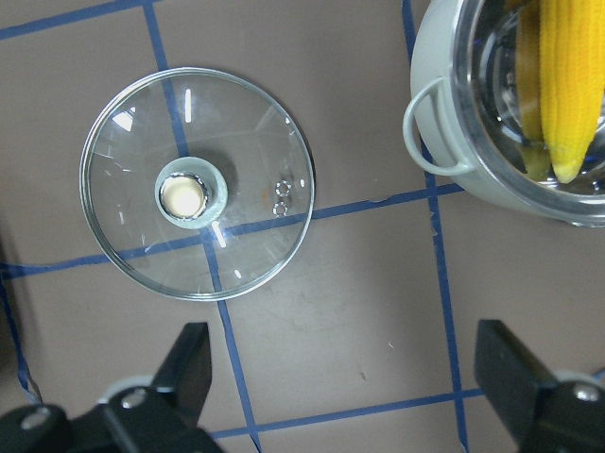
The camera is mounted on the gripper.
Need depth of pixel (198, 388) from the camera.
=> approx. 12.9 centimeters
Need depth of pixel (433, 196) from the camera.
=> approx. 45.8 centimeters
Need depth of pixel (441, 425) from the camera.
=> approx. 51.2 centimeters
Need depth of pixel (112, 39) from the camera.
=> approx. 42.8 centimeters
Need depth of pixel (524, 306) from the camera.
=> approx. 48.1 centimeters
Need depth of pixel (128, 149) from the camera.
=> approx. 45.0 centimeters
